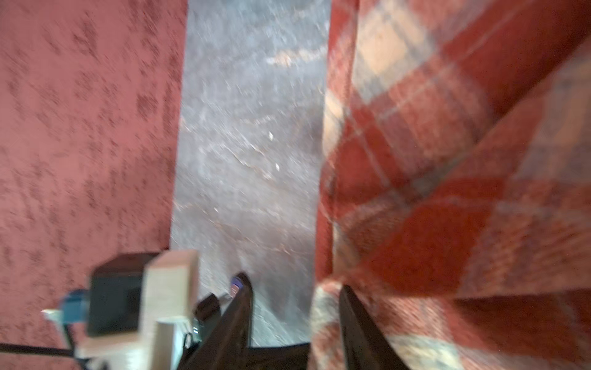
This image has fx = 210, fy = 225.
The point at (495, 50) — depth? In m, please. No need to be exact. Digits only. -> 0.09
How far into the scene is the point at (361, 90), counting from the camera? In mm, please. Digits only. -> 133
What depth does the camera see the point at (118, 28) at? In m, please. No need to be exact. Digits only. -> 0.32
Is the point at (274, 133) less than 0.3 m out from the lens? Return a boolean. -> true
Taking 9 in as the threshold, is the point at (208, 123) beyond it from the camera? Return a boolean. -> true
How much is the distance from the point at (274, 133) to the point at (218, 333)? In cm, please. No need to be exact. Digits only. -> 16
